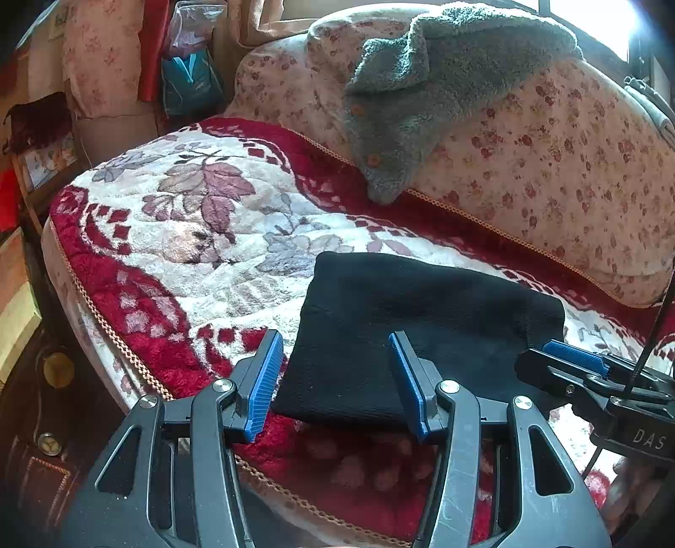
Compare the depth of the black pants at [426, 325] and the grey fleece garment at [422, 93]. Which is farther? Tell me briefly. My answer is the grey fleece garment.
The spot at [133, 321] and the spot at [213, 180]: which of them is farther from the lens? Tell me briefly. My answer is the spot at [213, 180].
What's the z-distance of the spot at [210, 347] from the camera? Tell me briefly. The spot at [210, 347] sits about 22.8 cm away.
what depth is the spot at [315, 249] at
Tell me briefly. It's 36.1 cm away.
By how much does the camera's distance to the spot at [453, 181] exceed its distance to the spot at [465, 421]? Tell me briefly. Estimated 37.8 cm.
How far off is the spot at [241, 406] from whoever took this picture? Tell me briefly. The depth is 7.0 cm.
